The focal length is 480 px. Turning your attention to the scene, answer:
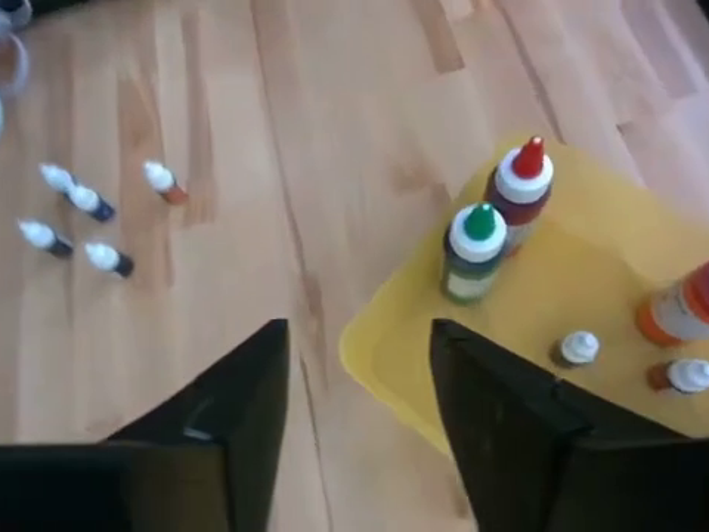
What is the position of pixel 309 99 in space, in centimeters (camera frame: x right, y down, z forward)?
(-3.9, -14.1, 40.7)

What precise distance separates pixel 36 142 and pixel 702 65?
562mm

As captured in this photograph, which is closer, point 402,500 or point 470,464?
point 470,464

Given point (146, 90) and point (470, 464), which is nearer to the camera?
point (470, 464)

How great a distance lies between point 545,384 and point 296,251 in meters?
0.299

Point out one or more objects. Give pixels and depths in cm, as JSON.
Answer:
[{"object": "upright red-capped", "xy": [523, 170], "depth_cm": 25.4}]

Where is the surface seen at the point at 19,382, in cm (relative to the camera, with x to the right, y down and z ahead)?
(-25.9, 9.0, 35.5)

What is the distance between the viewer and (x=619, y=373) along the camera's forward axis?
312mm

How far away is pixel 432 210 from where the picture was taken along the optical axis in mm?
362

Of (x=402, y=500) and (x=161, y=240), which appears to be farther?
(x=161, y=240)

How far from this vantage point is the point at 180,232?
0.380m

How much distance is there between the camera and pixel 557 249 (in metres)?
0.343

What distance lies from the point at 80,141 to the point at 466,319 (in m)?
0.370

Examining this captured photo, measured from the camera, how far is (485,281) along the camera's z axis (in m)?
0.289

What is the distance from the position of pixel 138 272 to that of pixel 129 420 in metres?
0.113

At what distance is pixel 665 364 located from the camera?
302mm

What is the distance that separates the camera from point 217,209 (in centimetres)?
38.3

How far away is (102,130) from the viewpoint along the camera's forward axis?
422 millimetres
